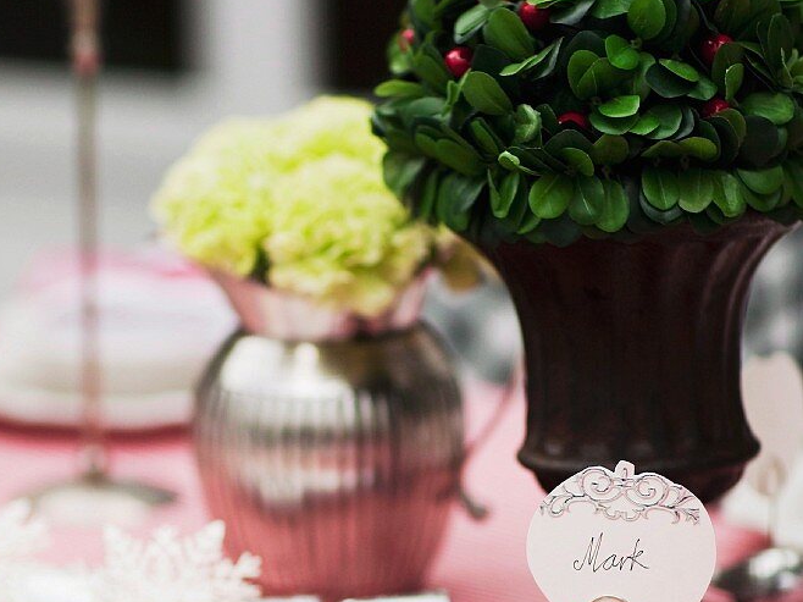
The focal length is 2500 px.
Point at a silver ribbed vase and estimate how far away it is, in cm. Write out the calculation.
Pixel: (330, 442)
Edge pixels: (289, 294), (370, 592)
Span in pixels = √((370 - 289)² + (592 - 294)²) = 309 px
Real span ≈ 14.4 cm
Distance = focal length · real span / span in pixels = 2500 · 14.4 / 309 = 116.5 cm
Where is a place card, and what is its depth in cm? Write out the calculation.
Pixel: (621, 551)
Edge pixels: (527, 534), (713, 568)
Span in pixels = √((713 - 527)² + (568 - 534)²) = 189 px
Real span ≈ 7.3 cm
Distance = focal length · real span / span in pixels = 2500 · 7.3 / 189 = 96.6 cm
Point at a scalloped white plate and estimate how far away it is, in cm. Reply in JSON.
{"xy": [40, 404], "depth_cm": 157.4}
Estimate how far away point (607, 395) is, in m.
1.055
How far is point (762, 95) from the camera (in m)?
0.987
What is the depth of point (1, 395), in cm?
159.2
